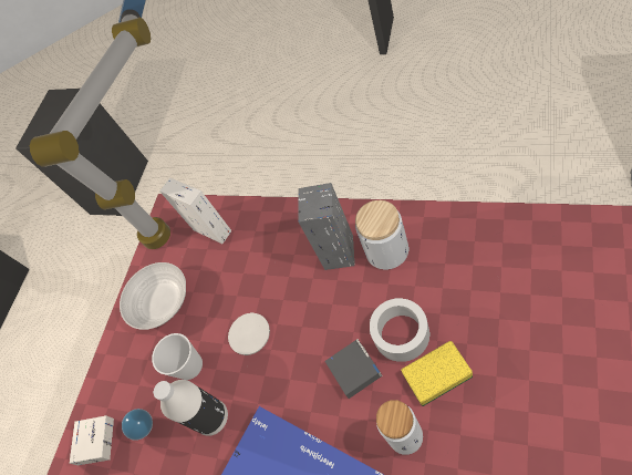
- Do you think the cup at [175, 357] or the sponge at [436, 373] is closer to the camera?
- The sponge.
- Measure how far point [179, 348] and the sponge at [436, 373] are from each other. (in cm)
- 51.1 cm.
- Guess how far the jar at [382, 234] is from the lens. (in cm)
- 102.5 cm.
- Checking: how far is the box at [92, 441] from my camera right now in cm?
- 108.8 cm.
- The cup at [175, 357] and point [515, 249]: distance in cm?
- 71.0 cm.
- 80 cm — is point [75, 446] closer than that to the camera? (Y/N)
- N.
